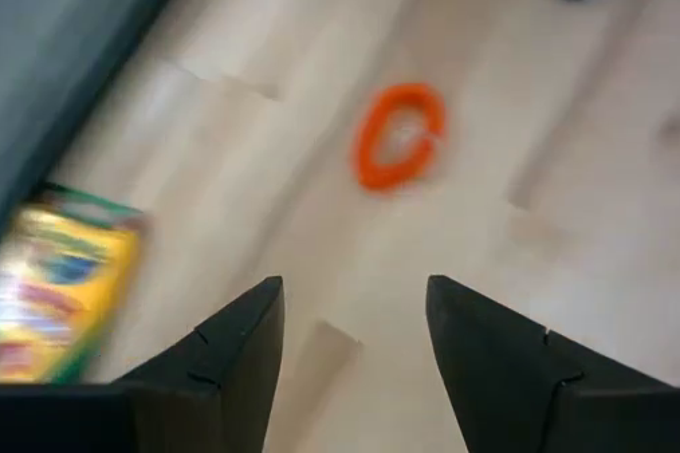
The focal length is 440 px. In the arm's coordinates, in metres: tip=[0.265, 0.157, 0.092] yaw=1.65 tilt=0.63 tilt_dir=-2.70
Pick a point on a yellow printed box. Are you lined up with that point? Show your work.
Yellow printed box: pixel (55, 286)
Spot straight below the gripper: (395, 304)
Offset right in the image ~ -0.182 m
Offset up in the image ~ 0.010 m
Image right, in the arm's axes = (cos(yaw), sin(yaw)) = (cos(1.65), sin(1.65)) = (-0.079, 0.997)
Image up, in the arm's axes = (-sin(yaw), cos(yaw)) = (-0.997, -0.079)
Move = offset right * image right + offset up * image up = -0.182 * (-0.079, 0.997) + 0.010 * (-0.997, -0.079) = (0.004, -0.182) m
New position = tip + move = (0.265, 0.157) + (0.004, -0.182) = (0.269, -0.025) m
Length of the move = sqrt(0.004**2 + (-0.182)**2) = 0.182 m
Lined up (within 0.02 m)? 0.182 >= 0.02, so no
